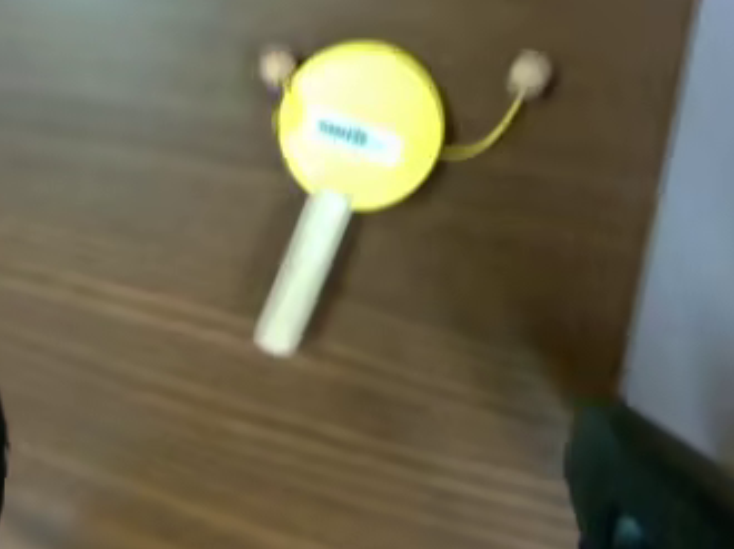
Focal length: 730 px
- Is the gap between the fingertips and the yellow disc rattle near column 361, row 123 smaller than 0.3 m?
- yes
